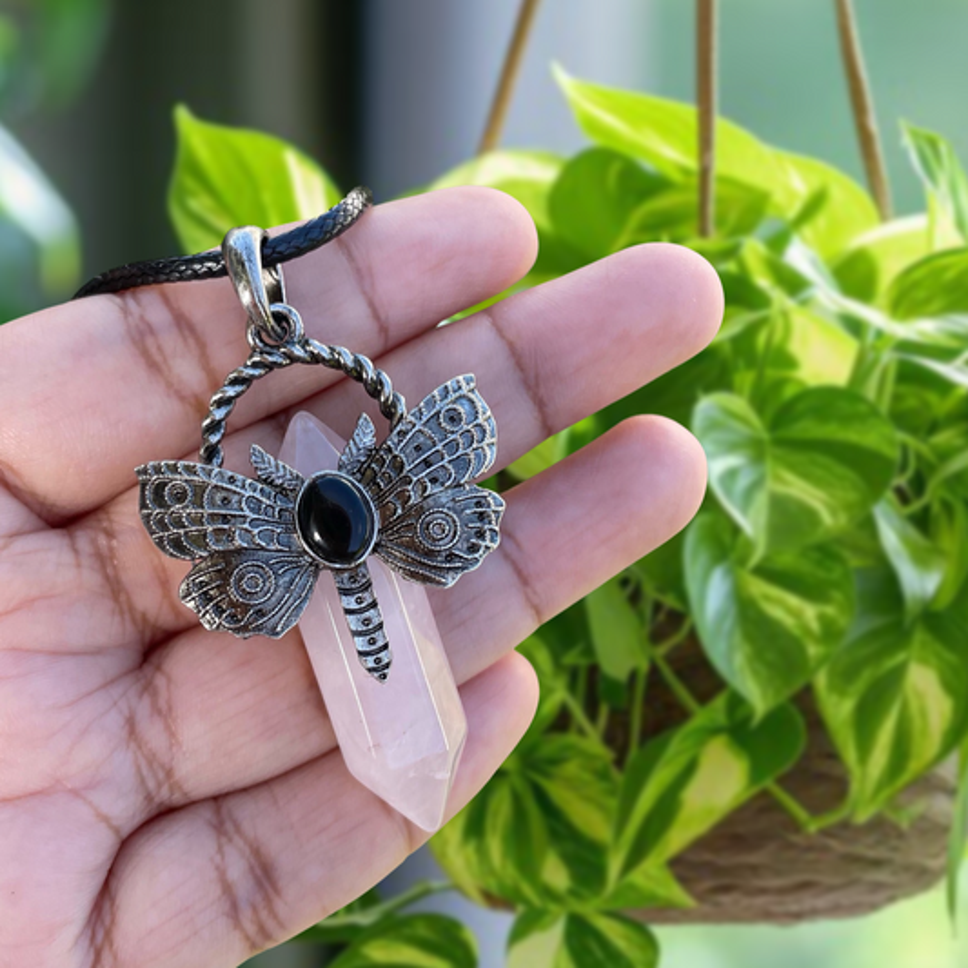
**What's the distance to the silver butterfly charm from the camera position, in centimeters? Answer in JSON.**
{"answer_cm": 22.0}

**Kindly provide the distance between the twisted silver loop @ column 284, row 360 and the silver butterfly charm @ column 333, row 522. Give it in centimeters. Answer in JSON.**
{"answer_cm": 2.0}

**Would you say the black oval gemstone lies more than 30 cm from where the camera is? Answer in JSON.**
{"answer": false}

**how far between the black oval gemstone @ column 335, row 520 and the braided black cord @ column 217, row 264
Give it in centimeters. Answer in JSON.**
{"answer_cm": 3.4}

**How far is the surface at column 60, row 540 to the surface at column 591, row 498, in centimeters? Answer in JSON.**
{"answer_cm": 6.7}

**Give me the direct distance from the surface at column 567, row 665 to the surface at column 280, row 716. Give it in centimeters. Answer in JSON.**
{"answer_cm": 4.5}

